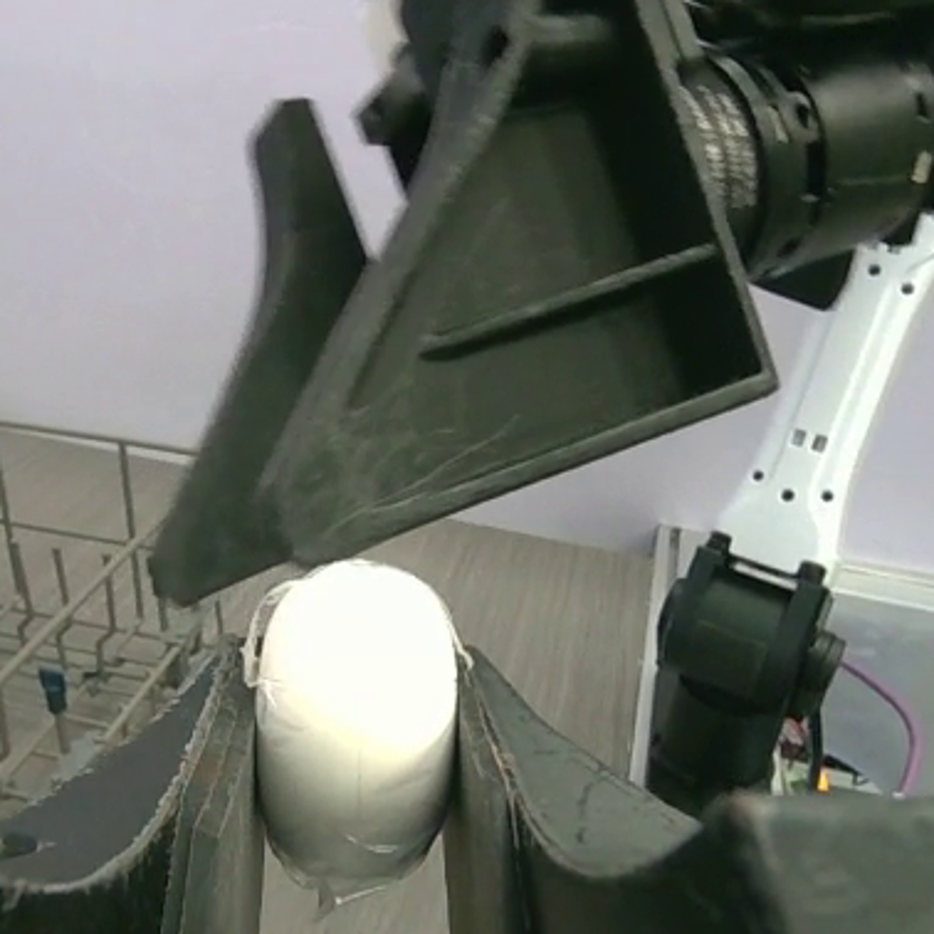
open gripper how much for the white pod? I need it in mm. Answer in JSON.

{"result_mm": 22}

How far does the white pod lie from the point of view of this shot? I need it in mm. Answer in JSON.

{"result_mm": 112}

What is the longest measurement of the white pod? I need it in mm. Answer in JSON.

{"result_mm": 40}

